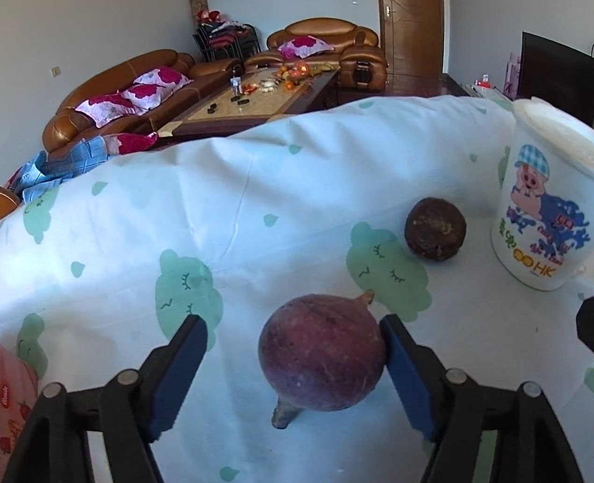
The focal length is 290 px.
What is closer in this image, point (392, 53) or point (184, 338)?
point (184, 338)

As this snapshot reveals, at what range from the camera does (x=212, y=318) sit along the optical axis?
15.3 centimetres

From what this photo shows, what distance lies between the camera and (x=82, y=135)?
153.8cm

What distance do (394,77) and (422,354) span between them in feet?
13.802

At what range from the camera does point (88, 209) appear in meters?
0.159

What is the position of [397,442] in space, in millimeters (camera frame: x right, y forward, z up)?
(45, 97, -88)

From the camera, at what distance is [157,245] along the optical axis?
0.544ft

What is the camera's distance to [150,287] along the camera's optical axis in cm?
16.5

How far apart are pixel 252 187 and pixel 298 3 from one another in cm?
412.2

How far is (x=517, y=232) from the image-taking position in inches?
5.36

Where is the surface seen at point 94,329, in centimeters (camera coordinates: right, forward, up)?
(-13.3, 14.8, -5.8)

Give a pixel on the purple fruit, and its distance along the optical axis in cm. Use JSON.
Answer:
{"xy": [323, 353], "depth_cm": 8.6}

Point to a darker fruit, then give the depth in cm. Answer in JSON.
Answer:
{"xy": [435, 228], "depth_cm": 15.7}

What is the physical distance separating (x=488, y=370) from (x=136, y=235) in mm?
220

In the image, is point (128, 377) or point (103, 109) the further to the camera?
point (103, 109)

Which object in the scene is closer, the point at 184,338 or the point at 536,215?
the point at 184,338

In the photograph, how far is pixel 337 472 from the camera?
91mm

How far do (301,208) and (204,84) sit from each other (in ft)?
8.947

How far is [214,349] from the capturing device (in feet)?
0.459
